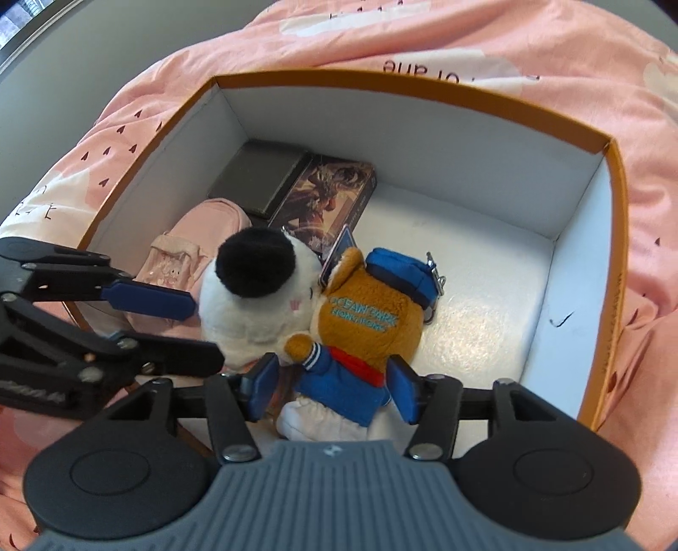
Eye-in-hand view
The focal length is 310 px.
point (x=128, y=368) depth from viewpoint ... 9.9 centimetres.
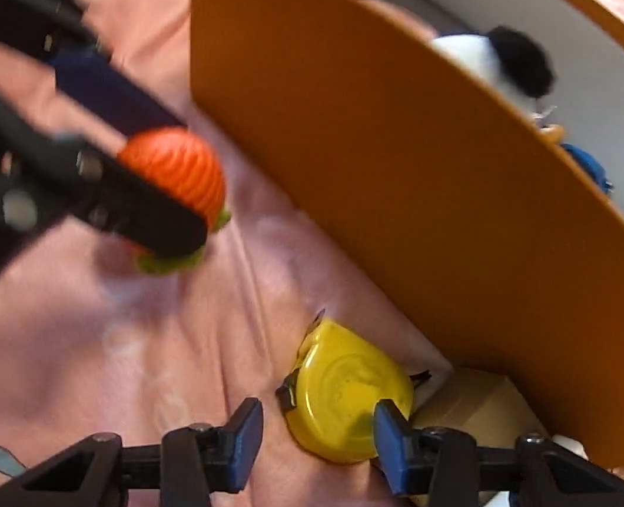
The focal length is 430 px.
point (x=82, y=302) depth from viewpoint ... 15.4 centimetres.
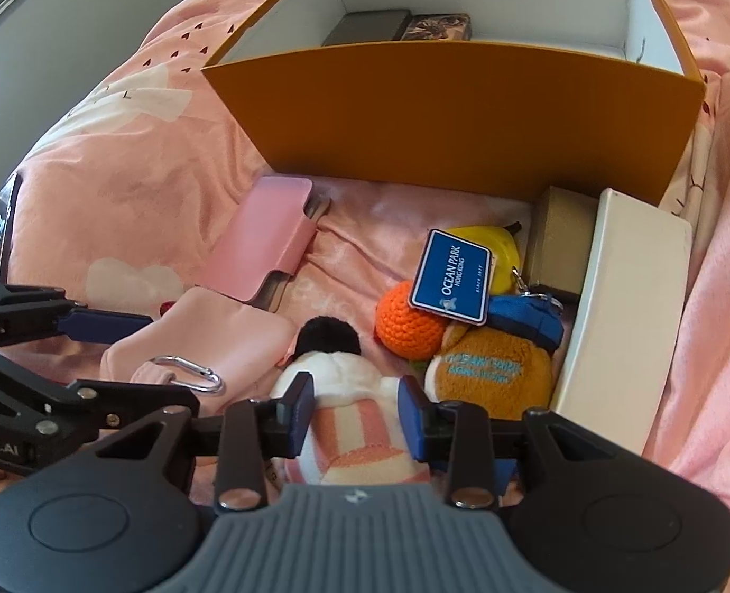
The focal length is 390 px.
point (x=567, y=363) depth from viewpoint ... 17.3 centimetres.
